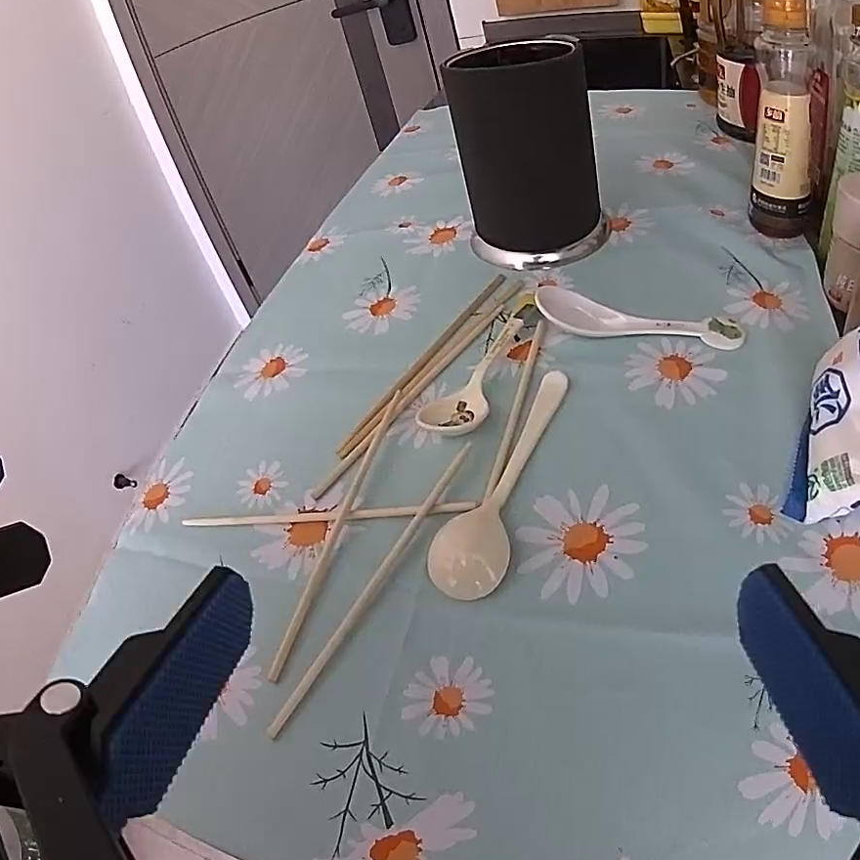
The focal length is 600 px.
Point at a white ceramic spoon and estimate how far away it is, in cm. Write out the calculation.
Pixel: (582, 318)
Edges: (536, 305), (743, 343)
Span in the image = sqrt((743 - 536)^2 + (343 - 305)^2) = 210 px
Physical span ≈ 13.9 cm
Depth = focal length * physical span / span in the image = 600 * 13.9 / 210 = 39.7 cm
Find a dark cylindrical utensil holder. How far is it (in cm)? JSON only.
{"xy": [517, 97], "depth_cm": 37.6}
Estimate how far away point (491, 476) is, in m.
0.335
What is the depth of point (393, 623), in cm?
28.3
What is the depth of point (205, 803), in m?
0.223
